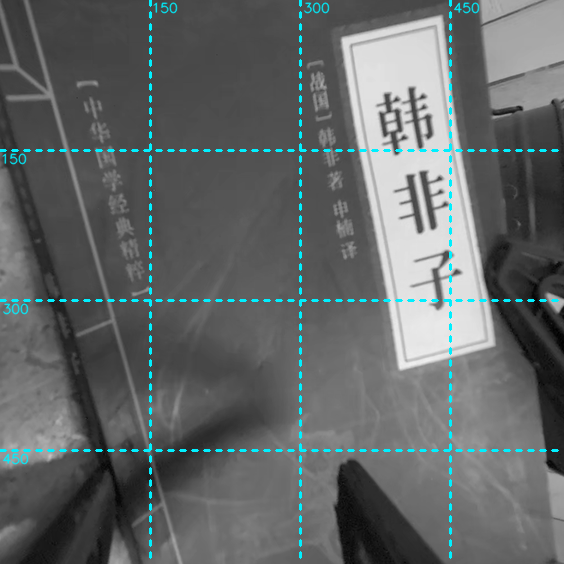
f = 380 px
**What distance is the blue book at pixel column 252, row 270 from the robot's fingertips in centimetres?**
Roughly 5.1 centimeters.

